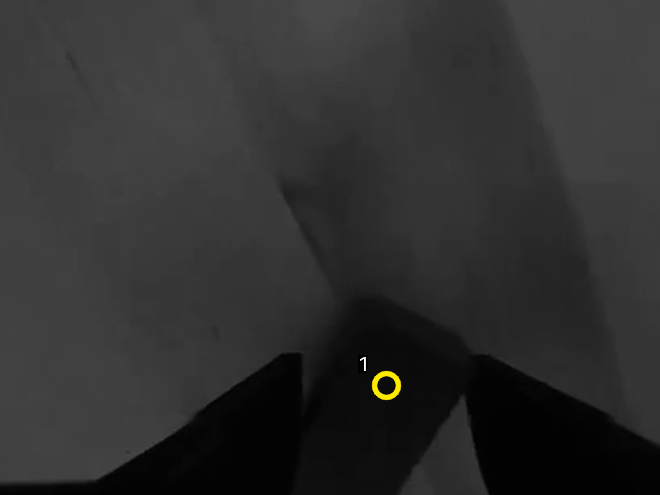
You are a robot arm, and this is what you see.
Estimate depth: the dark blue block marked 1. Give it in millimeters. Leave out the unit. 97
